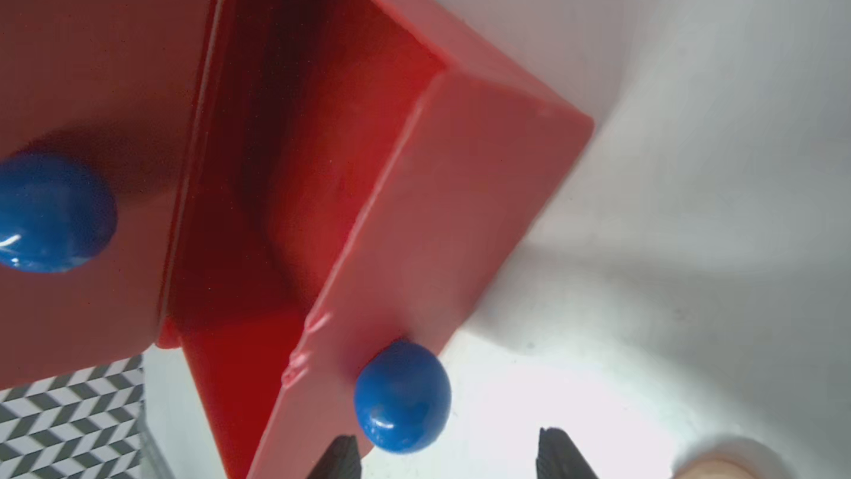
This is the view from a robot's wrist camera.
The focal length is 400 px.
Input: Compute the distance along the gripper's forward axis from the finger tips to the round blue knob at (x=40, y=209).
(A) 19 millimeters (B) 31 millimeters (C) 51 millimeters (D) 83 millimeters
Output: (B)
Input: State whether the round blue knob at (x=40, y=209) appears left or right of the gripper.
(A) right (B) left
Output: (B)
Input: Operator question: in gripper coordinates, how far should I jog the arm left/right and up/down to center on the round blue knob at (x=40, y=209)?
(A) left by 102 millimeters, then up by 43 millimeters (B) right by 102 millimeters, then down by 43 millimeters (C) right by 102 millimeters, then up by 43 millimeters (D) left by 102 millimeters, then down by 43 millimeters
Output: (A)
